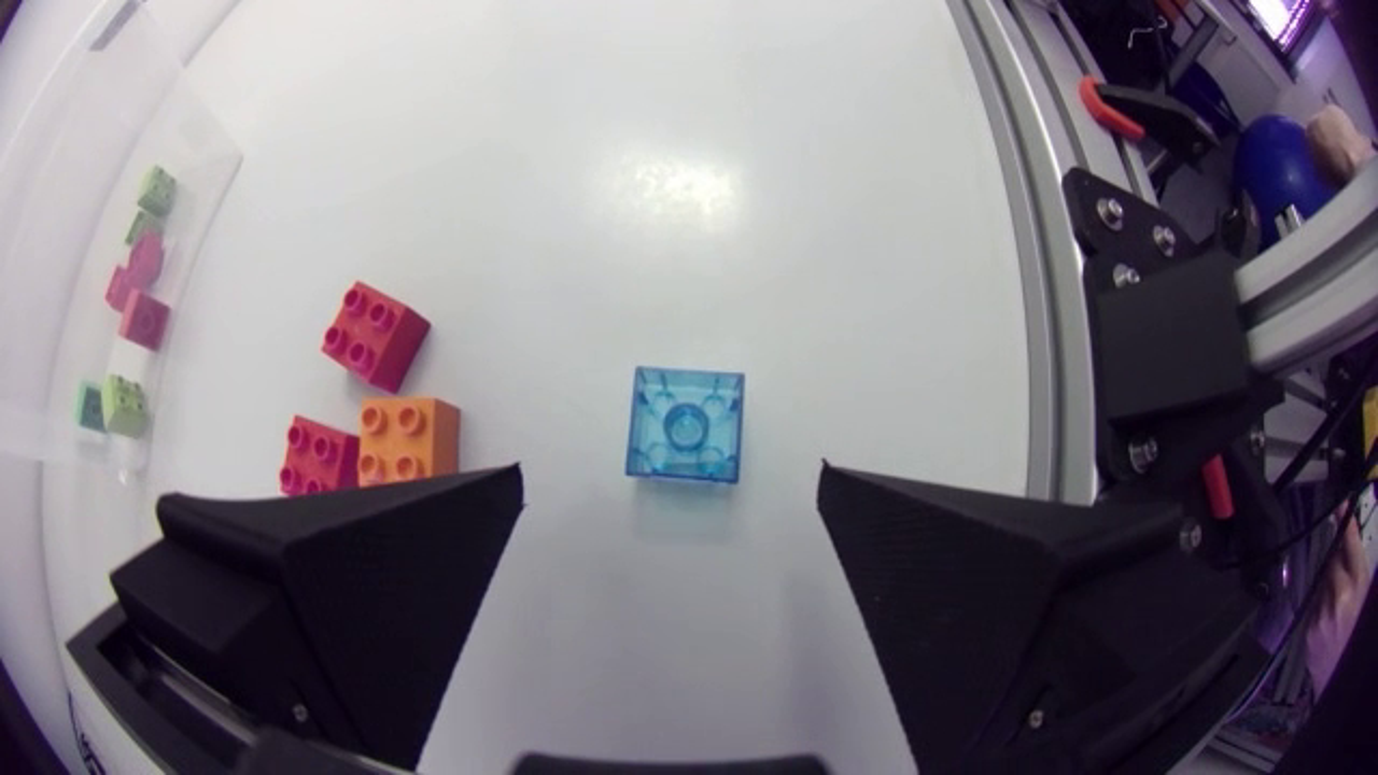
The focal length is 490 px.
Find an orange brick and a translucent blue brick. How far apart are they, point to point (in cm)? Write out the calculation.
Orange brick: pixel (410, 427), depth ≈ 14.3 cm
Translucent blue brick: pixel (685, 401), depth ≈ 14.0 cm
Difference across the image ≈ 9.0 cm
Depth difference = 14.3 − 14.0 = 0.3 cm
Straight-line distance = √(difference across the image² + depth difference²) = √(9.0² + 0.3²) = 9.0 cm
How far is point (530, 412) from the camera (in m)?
0.16
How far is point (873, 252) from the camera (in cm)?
17.3
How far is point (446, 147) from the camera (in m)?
0.20
